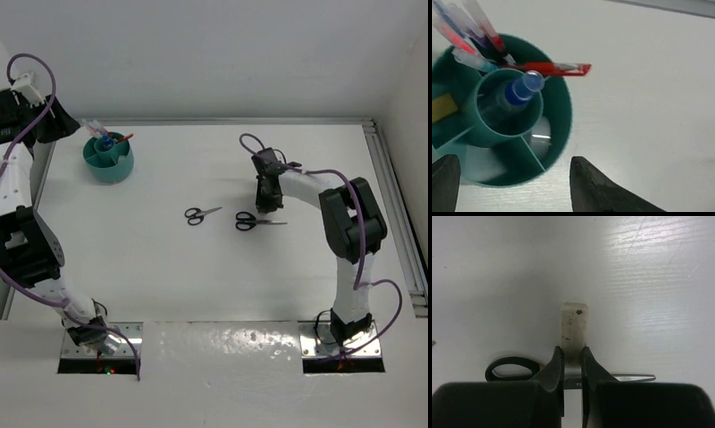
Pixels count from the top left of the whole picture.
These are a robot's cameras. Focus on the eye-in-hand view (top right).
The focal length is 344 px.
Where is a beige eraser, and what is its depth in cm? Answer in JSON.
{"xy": [440, 107], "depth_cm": 35.6}
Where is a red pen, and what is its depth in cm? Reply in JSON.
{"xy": [552, 68], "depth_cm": 33.9}
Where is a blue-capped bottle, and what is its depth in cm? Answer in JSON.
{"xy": [524, 86], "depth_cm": 27.4}
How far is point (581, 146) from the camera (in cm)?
44.6
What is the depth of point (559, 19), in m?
0.467
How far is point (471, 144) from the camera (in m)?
0.367
